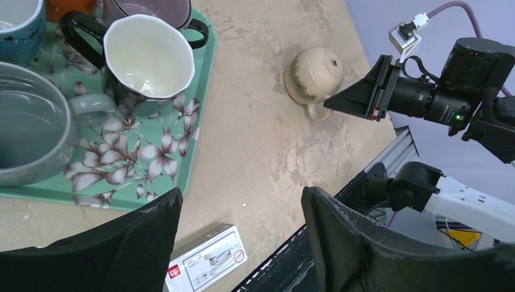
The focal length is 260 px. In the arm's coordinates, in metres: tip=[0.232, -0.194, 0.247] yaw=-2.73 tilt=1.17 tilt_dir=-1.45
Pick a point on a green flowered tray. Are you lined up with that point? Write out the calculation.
Green flowered tray: pixel (135, 155)
Going straight down, the gripper lands at: (152, 204)
Gap right in the picture ≈ -0.028 m
Gap up in the picture ≈ 0.060 m
Picture right, in the arm's axes = (cos(yaw), sin(yaw)) = (cos(-2.73), sin(-2.73)) = (-0.916, -0.400)
Picture up, in the arm's axes = (-sin(yaw), cos(yaw)) = (0.400, -0.916)
Move = gap right × picture right + gap up × picture up = -0.028 × (-0.916, -0.400) + 0.060 × (0.400, -0.916) = (0.050, -0.044) m
New position = tip + move = (0.232, -0.194) + (0.050, -0.044) = (0.282, -0.238) m
Length of the move = √(0.050² + (-0.044)²) = 0.067 m
Lined up (within 0.02 m)? 0.067 ≥ 0.02, so no
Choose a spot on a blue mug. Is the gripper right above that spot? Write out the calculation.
Blue mug: pixel (27, 27)
Going straight down, the gripper lands at: (152, 204)
Gap right in the picture ≈ -0.132 m
Gap up in the picture ≈ 0.130 m
Picture right, in the arm's axes = (cos(yaw), sin(yaw)) = (cos(-2.73), sin(-2.73)) = (-0.916, -0.400)
Picture up, in the arm's axes = (-sin(yaw), cos(yaw)) = (0.400, -0.916)
Move = gap right × picture right + gap up × picture up = -0.132 × (-0.916, -0.400) + 0.130 × (0.400, -0.916) = (0.173, -0.066) m
New position = tip + move = (0.232, -0.194) + (0.173, -0.066) = (0.405, -0.260) m
Length of the move = √(0.173² + (-0.066)²) = 0.185 m
Lined up (within 0.02 m)? 0.185 ≥ 0.02, so no
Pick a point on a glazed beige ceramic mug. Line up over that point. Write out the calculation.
Glazed beige ceramic mug: pixel (313, 73)
Going straight down, the gripper lands at: (152, 204)
Gap right in the picture ≈ 0.221 m
Gap up in the picture ≈ 0.222 m
Picture right, in the arm's axes = (cos(yaw), sin(yaw)) = (cos(-2.73), sin(-2.73)) = (-0.916, -0.400)
Picture up, in the arm's axes = (-sin(yaw), cos(yaw)) = (0.400, -0.916)
Move = gap right × picture right + gap up × picture up = 0.221 × (-0.916, -0.400) + 0.222 × (0.400, -0.916) = (-0.114, -0.292) m
New position = tip + move = (0.232, -0.194) + (-0.114, -0.292) = (0.118, -0.486) m
Length of the move = √((-0.114)² + (-0.292)²) = 0.313 m
Lined up before the move (within 0.02 m)? 0.313 ≥ 0.02, so no
